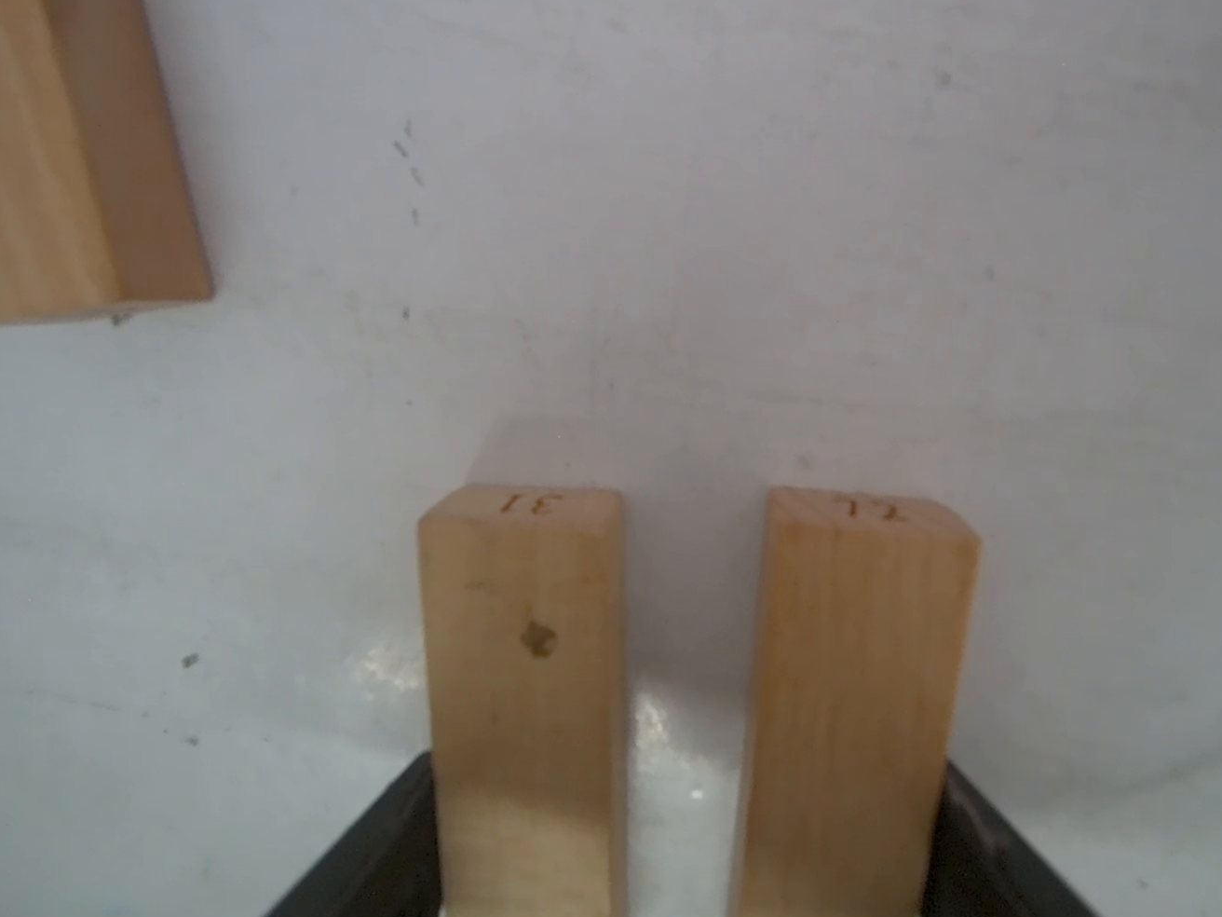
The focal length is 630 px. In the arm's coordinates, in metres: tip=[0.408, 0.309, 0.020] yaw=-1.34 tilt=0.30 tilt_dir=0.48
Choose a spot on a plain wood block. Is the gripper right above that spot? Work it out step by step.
Plain wood block: pixel (869, 563)
Spot straight below the gripper: (672, 763)
Gap right in the image ≈ 0.024 m
Gap up in the image ≈ 0.038 m
Image right, in the arm's axes = (cos(yaw), sin(yaw)) = (cos(-1.34), sin(-1.34)) = (0.229, -0.973)
Image up, in the arm's axes = (-sin(yaw), cos(yaw)) = (0.973, 0.229)
Move = gap right × image right + gap up × image up = 0.024 × (0.229, -0.973) + 0.038 × (0.973, 0.229) = (0.042, -0.015) m
Target = tip + move = (0.408, 0.309) + (0.042, -0.015) = (0.450, 0.294) m
Length of the move = √(0.042² + (-0.015)²) = 0.045 m
Lined up (within 0.02 m)? 0.045 ≥ 0.02, so no
